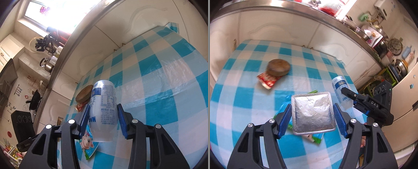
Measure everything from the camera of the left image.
What's the distance to the blue label at pixel (96,91) from the camera position? Roughly is fine.
12 centimeters
What is the depth value of the cartoon pig at pixel (89,142)? Roughly is fine.
15 centimeters
How far away from the viewer does the wooden block at pixel (84,95) sit? Roughly is fine.
28 centimeters
Depth difference? the spot at (75,76) vs. the spot at (118,41). Roughly is fine.
23 centimeters
What's the depth of the spot at (81,142) in this frame? Roughly is fine.
18 centimeters
Find the depth of the spot at (132,76). Roughly is fine.
19 centimeters
Camera distance of the spot at (68,111)? Roughly is fine.
41 centimeters
Is the spot at (86,142) more distant from the camera than 9 centimeters?
Yes
